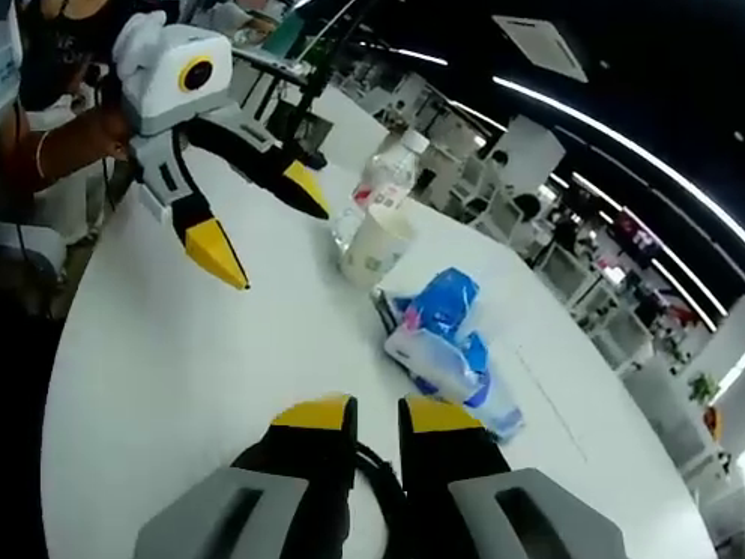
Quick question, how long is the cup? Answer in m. 0.103
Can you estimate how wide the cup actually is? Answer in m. 0.056
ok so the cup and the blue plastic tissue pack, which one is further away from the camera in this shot cup
